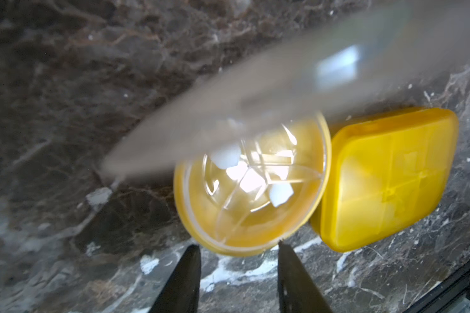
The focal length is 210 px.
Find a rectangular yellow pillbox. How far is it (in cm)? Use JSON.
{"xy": [388, 177], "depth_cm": 11.5}
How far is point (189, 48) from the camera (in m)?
0.09
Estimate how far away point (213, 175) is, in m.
0.09
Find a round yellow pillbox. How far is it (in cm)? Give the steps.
Position in the image: (250, 204)
Opposite edges: (182, 223), (330, 167)
Span in pixels = sqrt((330 - 182)^2 + (223 - 167)^2) = 158 px
Actual span: about 6.9 cm
Depth = focal length * actual span / span in pixels = 210 * 6.9 / 158 = 9.2 cm
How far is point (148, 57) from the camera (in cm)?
8.0
